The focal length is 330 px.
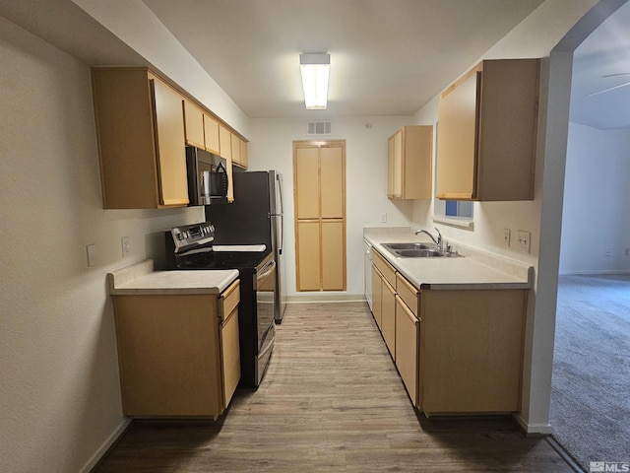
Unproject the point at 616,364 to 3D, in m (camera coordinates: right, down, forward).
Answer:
(2.52, 1.06, 2.78)

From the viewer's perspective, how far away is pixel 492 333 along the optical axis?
2.05m

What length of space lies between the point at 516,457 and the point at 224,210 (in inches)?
123

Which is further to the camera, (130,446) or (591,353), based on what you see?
(591,353)

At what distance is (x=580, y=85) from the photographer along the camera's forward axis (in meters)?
3.71

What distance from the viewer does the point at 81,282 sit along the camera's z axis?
178 cm

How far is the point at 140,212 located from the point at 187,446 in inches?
60.0

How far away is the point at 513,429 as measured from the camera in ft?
6.79

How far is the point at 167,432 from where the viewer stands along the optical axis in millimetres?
2100

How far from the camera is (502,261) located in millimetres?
2236

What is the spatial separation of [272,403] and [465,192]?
6.40 feet

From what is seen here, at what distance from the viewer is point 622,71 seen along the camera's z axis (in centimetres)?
320

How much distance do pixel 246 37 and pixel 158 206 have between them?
125 cm

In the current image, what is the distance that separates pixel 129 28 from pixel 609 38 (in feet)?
10.9

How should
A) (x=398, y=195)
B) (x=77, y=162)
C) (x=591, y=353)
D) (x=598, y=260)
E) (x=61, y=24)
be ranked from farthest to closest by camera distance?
(x=598, y=260)
(x=398, y=195)
(x=591, y=353)
(x=77, y=162)
(x=61, y=24)

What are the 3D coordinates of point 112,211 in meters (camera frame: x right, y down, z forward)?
(-1.24, -0.15, 2.04)

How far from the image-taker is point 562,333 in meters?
3.39

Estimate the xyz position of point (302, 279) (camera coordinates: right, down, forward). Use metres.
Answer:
(-0.17, 0.60, 4.66)

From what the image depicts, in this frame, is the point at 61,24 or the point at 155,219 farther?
the point at 155,219

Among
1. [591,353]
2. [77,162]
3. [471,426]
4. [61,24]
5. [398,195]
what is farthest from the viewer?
[398,195]

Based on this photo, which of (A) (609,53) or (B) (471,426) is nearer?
(B) (471,426)

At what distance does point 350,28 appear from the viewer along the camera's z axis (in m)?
2.11

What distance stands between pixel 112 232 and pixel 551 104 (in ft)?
8.63
